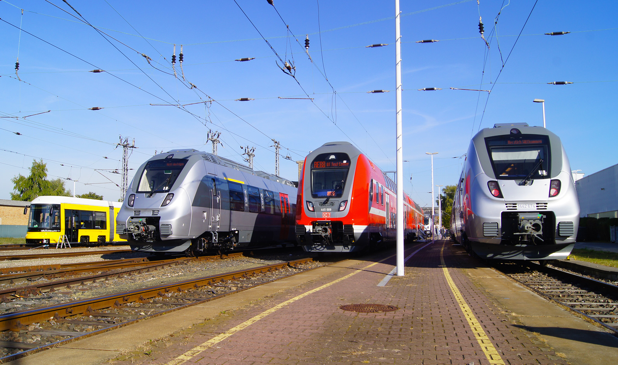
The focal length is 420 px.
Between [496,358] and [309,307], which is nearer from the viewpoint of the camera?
[496,358]

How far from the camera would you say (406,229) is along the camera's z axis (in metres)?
30.4

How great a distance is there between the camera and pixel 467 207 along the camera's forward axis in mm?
12367

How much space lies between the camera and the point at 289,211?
2444 cm

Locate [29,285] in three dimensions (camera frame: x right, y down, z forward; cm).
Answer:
(-623, 229, 940)

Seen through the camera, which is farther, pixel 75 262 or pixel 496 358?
pixel 75 262

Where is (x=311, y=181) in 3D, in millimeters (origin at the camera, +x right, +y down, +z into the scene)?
(93, -36, 15609)

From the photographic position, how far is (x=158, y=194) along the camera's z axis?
14.3 meters

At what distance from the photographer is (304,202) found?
50.5 feet

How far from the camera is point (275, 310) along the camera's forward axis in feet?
21.4

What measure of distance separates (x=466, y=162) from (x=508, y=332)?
8.42 metres

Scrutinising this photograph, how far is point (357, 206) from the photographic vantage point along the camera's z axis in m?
15.1

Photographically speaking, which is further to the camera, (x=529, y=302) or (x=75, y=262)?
(x=75, y=262)

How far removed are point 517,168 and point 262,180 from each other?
42.5 ft

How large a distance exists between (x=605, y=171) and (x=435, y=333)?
35.7 m

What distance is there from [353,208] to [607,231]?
24.0 meters

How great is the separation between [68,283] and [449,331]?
8011mm

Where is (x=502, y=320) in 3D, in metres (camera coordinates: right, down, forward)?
(2.68, 1.91, 5.84)

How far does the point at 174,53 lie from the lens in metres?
15.8

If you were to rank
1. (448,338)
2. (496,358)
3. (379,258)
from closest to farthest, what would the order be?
(496,358) → (448,338) → (379,258)

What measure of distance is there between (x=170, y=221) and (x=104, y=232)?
17.4 m

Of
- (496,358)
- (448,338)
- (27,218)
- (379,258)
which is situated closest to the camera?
(496,358)

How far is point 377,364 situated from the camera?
159 inches
